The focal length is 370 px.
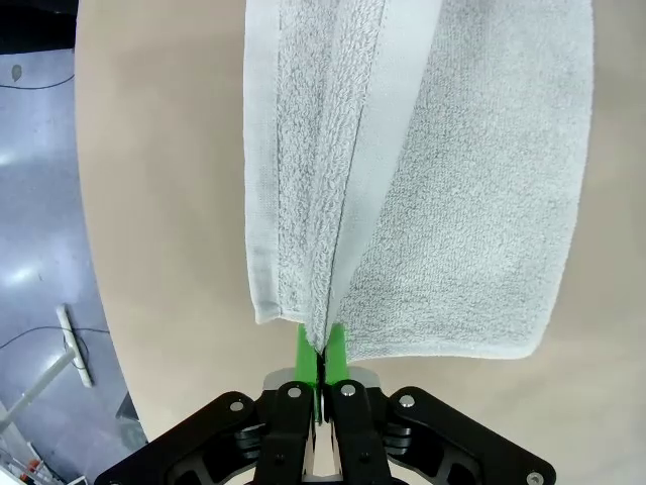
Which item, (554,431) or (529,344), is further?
(554,431)

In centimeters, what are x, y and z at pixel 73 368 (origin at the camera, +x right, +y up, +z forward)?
(-138.9, -66.4, 163.9)

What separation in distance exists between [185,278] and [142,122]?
94mm

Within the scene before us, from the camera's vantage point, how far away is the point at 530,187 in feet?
0.52

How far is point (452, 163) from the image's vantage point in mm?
159

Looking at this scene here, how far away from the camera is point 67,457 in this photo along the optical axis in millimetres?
2145

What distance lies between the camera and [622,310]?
175 millimetres

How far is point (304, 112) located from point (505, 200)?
0.10 metres

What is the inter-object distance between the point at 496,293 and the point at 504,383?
2.80 inches

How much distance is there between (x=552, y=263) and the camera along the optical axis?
0.17 m

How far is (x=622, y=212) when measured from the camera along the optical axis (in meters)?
0.15

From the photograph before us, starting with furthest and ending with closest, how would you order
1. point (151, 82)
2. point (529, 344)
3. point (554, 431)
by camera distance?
point (554, 431), point (529, 344), point (151, 82)

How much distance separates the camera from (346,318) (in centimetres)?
18.7

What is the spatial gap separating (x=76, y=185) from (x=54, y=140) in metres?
0.22

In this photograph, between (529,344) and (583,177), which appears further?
(529,344)

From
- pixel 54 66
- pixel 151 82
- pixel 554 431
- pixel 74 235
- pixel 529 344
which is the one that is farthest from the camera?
pixel 74 235

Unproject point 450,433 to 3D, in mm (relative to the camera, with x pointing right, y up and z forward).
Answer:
(36, -52, 90)

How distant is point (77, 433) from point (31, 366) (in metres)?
0.61

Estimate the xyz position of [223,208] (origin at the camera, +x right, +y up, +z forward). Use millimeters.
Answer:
(-52, 21, 188)

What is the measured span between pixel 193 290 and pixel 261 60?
0.14m

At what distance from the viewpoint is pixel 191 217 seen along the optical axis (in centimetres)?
19.3

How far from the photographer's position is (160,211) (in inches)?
7.66
